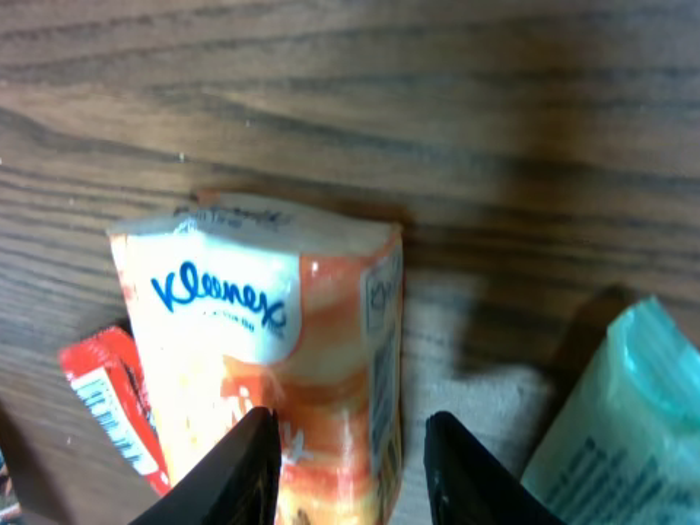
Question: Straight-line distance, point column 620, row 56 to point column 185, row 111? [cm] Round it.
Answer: 8 centimeters

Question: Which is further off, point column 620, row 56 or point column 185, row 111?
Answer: point column 185, row 111

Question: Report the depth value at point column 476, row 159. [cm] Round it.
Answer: 9 centimeters

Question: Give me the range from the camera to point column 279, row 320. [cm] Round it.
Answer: 8 centimeters

